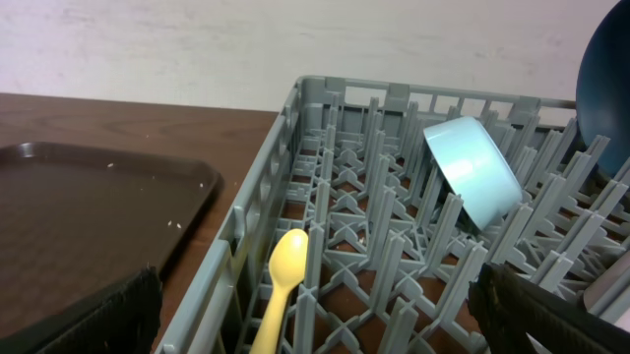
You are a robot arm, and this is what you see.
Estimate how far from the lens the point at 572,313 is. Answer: 6.4 centimeters.
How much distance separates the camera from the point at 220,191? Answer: 39.4 centimeters.
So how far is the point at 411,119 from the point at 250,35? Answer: 30.2 centimeters.
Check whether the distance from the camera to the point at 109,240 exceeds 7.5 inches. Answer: Yes.
